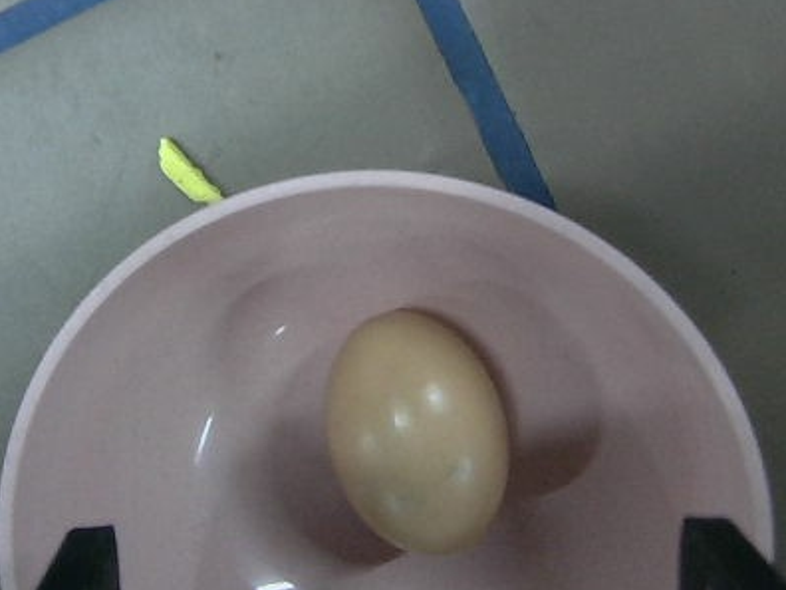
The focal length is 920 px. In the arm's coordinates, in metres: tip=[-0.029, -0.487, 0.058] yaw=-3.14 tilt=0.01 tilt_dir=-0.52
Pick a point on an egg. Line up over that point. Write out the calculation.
Egg: at (415, 414)
Going straight down, the gripper lands at: (377, 453)
Error right in the picture: about 0.008 m
Error up in the picture: about 0.010 m
Picture right, in the arm's axes = (cos(yaw), sin(yaw)) = (cos(-3.14), sin(-3.14)) = (-1.000, -0.002)
Picture up, in the arm's axes = (-sin(yaw), cos(yaw)) = (0.002, -1.000)
Move = error right * picture right + error up * picture up = 0.008 * (-1.000, -0.002) + 0.010 * (0.002, -1.000) = (-0.008, -0.010) m
Goal = tip + move = (-0.029, -0.487) + (-0.008, -0.010) = (-0.037, -0.497) m
Length of the move = sqrt((-0.008)^2 + (-0.010)^2) = 0.013 m
Lined up before the move (within 0.02 m)? 0.013 < 0.02, so yes
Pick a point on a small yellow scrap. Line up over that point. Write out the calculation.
Small yellow scrap: at (185, 175)
Going straight down, the gripper lands at: (377, 453)
Error right in the picture: about -0.044 m
Error up in the picture: about 0.062 m
Picture right, in the arm's axes = (cos(yaw), sin(yaw)) = (cos(-3.14), sin(-3.14)) = (-1.000, -0.002)
Picture up, in the arm's axes = (-sin(yaw), cos(yaw)) = (0.002, -1.000)
Move = error right * picture right + error up * picture up = -0.044 * (-1.000, -0.002) + 0.062 * (0.002, -1.000) = (0.044, -0.062) m
Goal = tip + move = (-0.029, -0.487) + (0.044, -0.062) = (0.015, -0.549) m
Length of the move = sqrt(0.044^2 + (-0.062)^2) = 0.076 m
Lined up before the move (within 0.02 m)? 0.076 >= 0.02, so no
